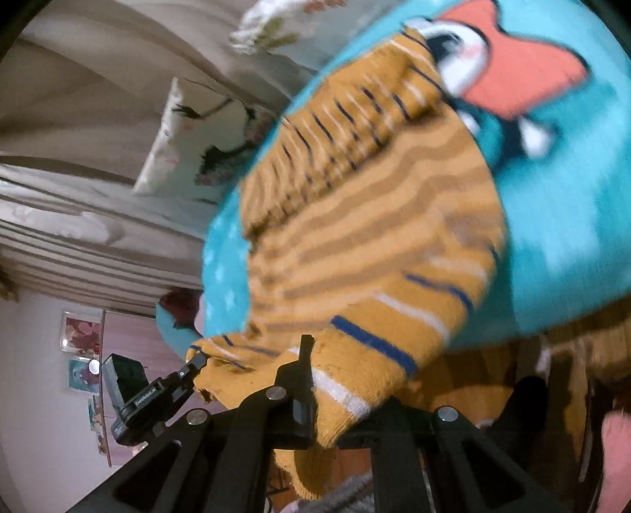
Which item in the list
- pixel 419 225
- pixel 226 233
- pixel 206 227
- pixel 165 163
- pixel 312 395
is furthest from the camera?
pixel 206 227

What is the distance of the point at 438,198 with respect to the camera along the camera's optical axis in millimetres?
176

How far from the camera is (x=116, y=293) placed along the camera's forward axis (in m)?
1.225

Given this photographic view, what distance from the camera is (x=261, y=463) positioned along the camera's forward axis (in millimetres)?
47

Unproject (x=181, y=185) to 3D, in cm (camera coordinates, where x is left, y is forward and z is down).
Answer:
(34.7, 58.2, -19.0)

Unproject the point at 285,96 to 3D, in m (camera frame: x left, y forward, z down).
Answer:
(0.071, 0.529, -0.388)

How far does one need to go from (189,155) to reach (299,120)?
0.308 meters

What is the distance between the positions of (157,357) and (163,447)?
1.927m

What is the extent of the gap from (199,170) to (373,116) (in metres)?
0.473

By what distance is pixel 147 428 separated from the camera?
215 mm

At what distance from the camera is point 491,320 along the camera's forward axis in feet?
0.509

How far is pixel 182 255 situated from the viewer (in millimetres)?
949

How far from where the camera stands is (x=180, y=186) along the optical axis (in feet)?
1.919

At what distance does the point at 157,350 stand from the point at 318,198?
1823mm

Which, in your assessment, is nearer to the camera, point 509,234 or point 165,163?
point 509,234

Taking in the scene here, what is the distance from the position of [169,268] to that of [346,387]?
1.222 meters

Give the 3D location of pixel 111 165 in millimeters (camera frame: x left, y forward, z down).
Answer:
(596, 535, -281)

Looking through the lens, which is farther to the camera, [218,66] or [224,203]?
[224,203]

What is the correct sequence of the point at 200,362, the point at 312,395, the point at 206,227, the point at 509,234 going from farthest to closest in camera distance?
the point at 206,227, the point at 200,362, the point at 509,234, the point at 312,395

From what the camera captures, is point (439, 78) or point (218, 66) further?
point (218, 66)

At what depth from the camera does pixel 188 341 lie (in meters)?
1.360

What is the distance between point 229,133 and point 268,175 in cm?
22.0

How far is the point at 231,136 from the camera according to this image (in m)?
0.515
